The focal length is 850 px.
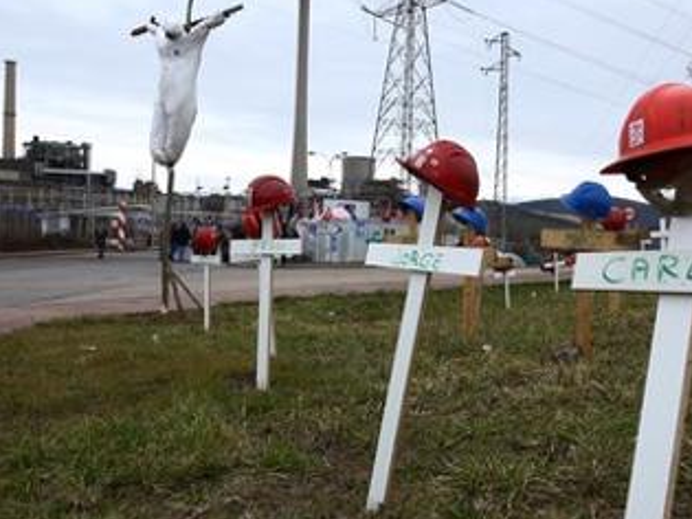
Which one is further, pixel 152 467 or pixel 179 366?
pixel 179 366

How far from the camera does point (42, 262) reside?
27.7 meters

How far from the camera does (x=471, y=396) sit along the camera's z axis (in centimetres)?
493

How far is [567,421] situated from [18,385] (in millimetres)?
3730

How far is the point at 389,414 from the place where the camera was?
3368mm

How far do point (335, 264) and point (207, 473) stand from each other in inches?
1035

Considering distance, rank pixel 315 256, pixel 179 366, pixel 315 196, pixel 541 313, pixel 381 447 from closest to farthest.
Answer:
pixel 381 447
pixel 179 366
pixel 541 313
pixel 315 256
pixel 315 196

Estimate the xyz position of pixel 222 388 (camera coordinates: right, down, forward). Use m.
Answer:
(-0.76, 0.81, 5.54)

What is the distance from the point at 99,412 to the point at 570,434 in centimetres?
269

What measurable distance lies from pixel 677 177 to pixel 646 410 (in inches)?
22.2

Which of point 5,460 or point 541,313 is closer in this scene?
point 5,460

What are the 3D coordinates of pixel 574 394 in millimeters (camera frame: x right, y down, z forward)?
(1270, 751, 4668)

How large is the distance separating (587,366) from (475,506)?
2605 mm

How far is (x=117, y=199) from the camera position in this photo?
49.6 metres

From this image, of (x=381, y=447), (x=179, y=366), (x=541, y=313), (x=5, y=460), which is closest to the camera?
(x=381, y=447)

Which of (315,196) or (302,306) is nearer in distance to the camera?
(302,306)

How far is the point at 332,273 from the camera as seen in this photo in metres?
22.2

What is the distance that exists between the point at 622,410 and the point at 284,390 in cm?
215

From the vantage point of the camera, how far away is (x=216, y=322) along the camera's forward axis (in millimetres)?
9839

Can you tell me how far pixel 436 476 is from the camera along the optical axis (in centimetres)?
353

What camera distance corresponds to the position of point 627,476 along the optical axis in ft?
10.8

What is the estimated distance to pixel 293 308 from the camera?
11.5 metres

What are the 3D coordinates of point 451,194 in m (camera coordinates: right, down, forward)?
(0.41, -0.25, 3.29)
